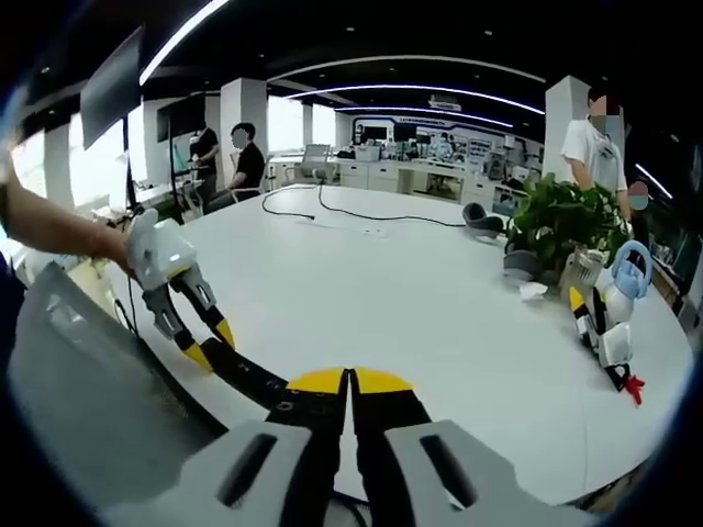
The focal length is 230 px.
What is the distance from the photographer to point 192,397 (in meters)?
0.20

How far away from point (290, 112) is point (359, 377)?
21.023ft

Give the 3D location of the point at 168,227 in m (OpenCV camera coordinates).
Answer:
(-0.189, -0.037, 0.187)

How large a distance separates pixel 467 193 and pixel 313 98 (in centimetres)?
501.4

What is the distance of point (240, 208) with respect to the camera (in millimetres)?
901

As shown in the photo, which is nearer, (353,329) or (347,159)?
(353,329)

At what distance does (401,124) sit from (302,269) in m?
5.95

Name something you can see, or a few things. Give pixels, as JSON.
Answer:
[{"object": "potted plant", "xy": [560, 220]}]

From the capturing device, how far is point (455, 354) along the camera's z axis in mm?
285

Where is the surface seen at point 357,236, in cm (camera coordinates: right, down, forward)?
(2.3, -7.3, 63.2)

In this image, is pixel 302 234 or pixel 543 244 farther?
pixel 302 234

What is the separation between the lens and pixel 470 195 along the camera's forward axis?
2339 mm

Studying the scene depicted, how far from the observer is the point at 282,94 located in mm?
4498

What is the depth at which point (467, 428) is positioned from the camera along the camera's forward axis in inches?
7.30

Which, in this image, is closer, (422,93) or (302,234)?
(302,234)

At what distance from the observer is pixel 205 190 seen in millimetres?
2091

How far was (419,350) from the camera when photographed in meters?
0.29

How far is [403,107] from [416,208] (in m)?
5.71
